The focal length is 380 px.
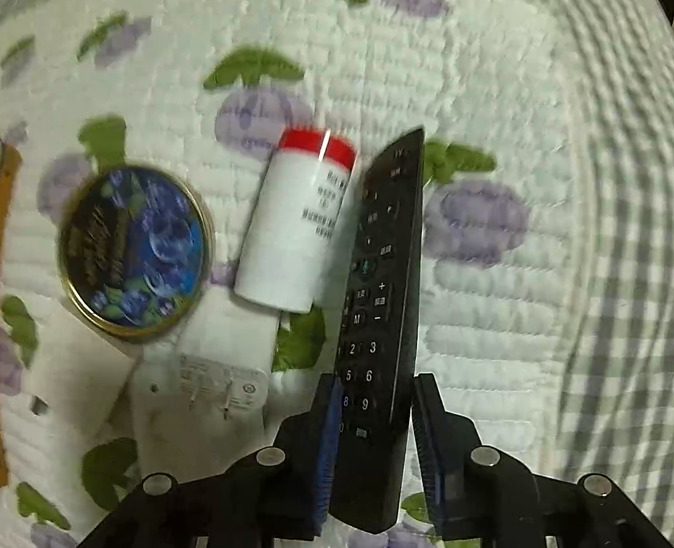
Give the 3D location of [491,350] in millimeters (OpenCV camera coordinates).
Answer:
(66, 33, 151)

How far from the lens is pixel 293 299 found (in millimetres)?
160

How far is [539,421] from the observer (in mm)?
138

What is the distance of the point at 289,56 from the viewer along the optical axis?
0.662 ft

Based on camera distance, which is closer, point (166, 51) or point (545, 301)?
point (545, 301)

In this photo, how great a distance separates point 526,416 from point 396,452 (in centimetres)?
7.3

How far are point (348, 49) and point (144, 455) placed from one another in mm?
253

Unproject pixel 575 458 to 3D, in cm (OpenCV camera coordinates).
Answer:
(10.8, 8.6, 13.2)

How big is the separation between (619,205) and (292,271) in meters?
0.17

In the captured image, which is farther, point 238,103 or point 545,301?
point 238,103

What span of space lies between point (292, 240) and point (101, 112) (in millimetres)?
176

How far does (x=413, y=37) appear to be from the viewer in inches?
7.68

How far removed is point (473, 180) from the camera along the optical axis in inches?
6.62

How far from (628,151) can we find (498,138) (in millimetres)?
83

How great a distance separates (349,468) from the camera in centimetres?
11.2

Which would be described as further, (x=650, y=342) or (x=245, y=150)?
(x=245, y=150)

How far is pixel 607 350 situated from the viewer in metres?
0.14

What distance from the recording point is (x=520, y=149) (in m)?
0.17

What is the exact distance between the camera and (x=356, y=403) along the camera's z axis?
0.387 ft

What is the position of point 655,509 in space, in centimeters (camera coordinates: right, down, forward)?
(16.5, 12.6, 11.3)

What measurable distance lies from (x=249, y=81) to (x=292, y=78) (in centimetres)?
2.6
